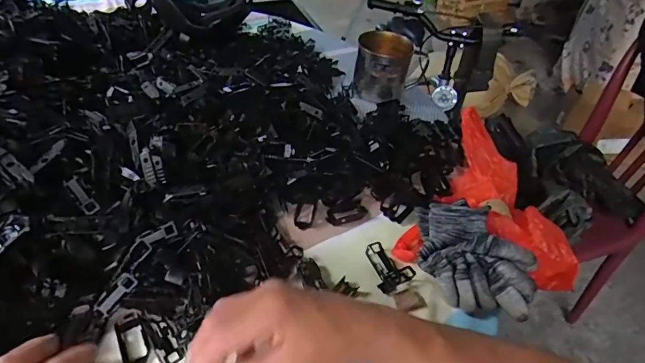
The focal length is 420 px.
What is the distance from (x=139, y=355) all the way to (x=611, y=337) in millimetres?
1505

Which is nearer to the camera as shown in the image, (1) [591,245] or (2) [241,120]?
(2) [241,120]

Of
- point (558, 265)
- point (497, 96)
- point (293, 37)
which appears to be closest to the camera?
point (558, 265)

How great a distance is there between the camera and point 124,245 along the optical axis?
1.321 feet

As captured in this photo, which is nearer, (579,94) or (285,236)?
(285,236)

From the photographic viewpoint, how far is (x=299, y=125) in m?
0.583

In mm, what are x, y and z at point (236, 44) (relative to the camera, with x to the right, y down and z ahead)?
(-156, -247, 756)

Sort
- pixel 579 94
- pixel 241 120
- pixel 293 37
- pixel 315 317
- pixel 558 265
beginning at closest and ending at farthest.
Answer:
pixel 315 317 < pixel 558 265 < pixel 241 120 < pixel 293 37 < pixel 579 94

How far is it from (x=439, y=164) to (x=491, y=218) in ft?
0.454

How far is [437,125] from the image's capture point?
67.3 centimetres

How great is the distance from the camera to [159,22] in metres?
0.752

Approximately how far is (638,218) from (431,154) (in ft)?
2.605

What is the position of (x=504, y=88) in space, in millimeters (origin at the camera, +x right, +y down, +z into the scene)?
(932, -478, 2148)

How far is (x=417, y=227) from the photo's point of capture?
48.0 cm

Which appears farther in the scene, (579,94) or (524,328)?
(579,94)

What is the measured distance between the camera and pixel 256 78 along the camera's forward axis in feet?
1.978

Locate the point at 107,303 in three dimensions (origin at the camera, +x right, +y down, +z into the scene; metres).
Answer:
(-0.191, 0.108, 0.372)

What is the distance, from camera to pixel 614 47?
84.52 inches

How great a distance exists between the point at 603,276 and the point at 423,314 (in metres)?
0.984

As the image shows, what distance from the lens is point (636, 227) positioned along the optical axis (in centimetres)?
106.6

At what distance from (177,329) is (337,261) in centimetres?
17.3

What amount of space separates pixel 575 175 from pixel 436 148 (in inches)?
26.97

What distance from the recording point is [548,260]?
1.486 feet
